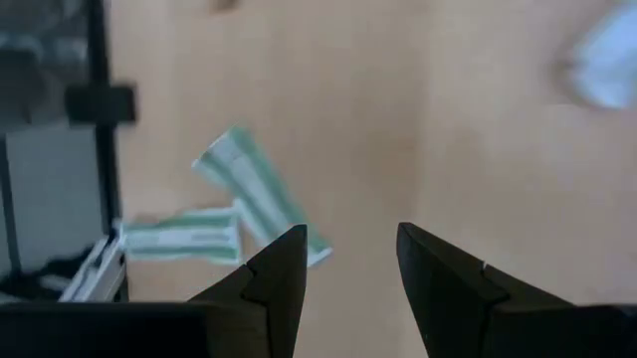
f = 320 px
Operator: Depth to the point at 172,19, please. Answer in cm. Return JSON.
Robot: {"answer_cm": 17.5}
Operator: Less than 29 cm between the lens and the point at 505,181? Return JSON.
Robot: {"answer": true}
Operator: How far is the point at 505,181 to the point at 131,46, in cm? Return JSON.
Robot: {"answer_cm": 20.9}
Operator: Estimate how far from the lens the point at 64,37 is. Answer in cm. Return JSON.
Robot: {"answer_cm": 19.9}
